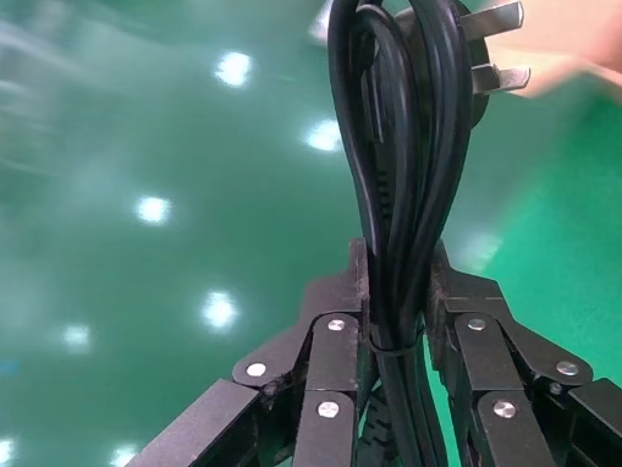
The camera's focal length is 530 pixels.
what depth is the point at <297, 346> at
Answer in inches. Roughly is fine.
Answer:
The point at <297, 346> sits about 5 inches away.
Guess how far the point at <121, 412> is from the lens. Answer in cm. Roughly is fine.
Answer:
62 centimeters, roughly.
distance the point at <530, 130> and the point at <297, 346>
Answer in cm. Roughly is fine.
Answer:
I get 33 centimeters.
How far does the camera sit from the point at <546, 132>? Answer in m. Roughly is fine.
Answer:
It's about 0.37 meters away.
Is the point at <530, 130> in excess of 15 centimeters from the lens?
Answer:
Yes.
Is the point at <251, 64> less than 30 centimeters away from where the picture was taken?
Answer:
No.
